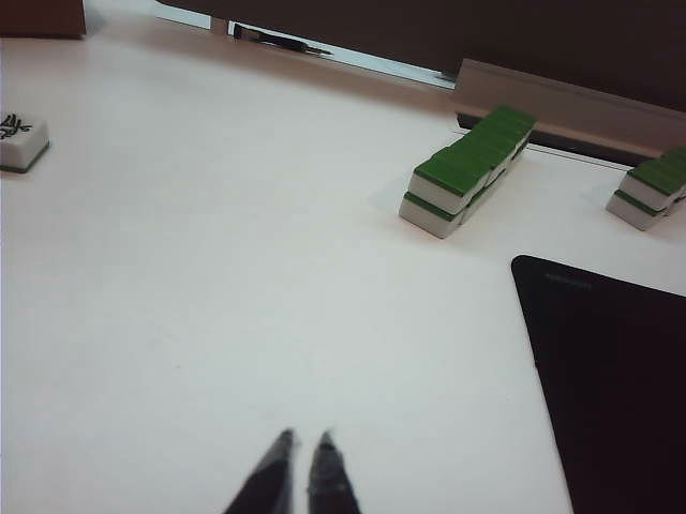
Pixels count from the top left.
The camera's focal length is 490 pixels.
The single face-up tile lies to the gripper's left.
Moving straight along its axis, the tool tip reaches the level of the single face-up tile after 250mm.
